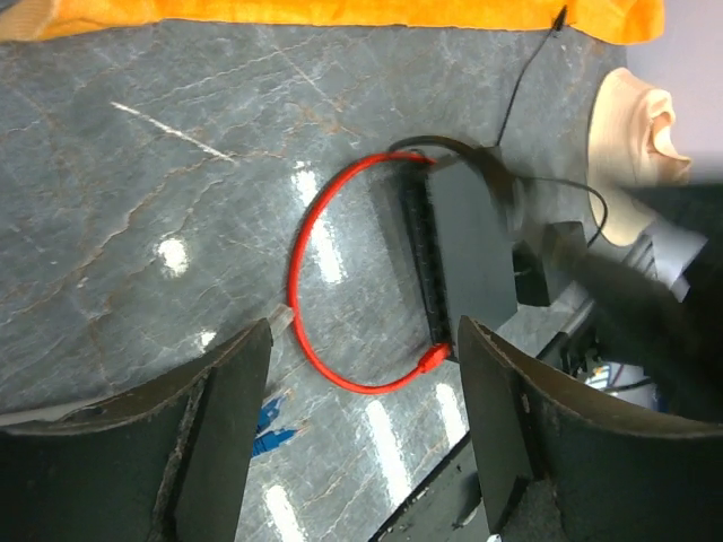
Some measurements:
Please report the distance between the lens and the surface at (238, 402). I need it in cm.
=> 11.2cm
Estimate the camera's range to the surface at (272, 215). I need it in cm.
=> 27.1cm
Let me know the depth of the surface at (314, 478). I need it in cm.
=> 30.0cm
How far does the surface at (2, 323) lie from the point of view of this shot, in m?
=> 0.185m
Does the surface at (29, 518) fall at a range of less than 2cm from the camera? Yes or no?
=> no
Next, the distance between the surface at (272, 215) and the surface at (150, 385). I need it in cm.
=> 19.1cm
